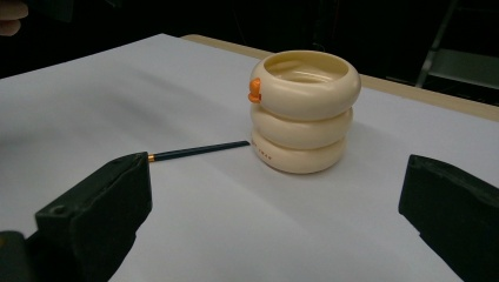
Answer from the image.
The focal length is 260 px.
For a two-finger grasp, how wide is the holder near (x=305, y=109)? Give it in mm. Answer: approx. 94 millimetres
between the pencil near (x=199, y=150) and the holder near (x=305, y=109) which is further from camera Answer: the pencil
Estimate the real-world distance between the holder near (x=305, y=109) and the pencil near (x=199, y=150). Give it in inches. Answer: approx. 5.4 inches
